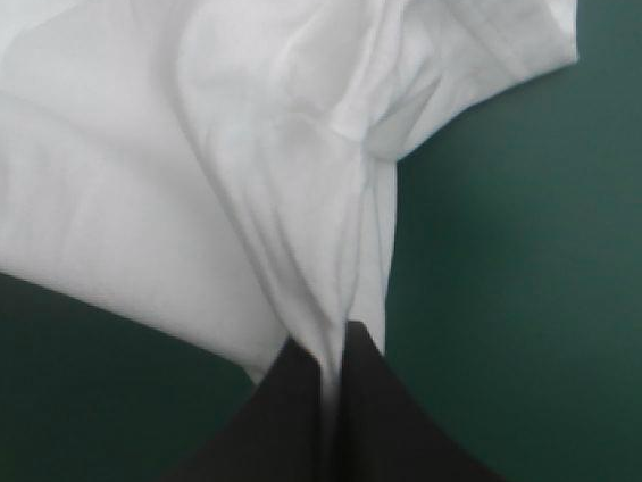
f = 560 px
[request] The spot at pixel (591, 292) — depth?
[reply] 21.8 cm
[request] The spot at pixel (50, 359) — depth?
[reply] 26.8 cm
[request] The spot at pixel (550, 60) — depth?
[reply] 20.1 cm
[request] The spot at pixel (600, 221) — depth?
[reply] 21.3 cm
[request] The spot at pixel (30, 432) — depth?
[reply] 27.7 cm
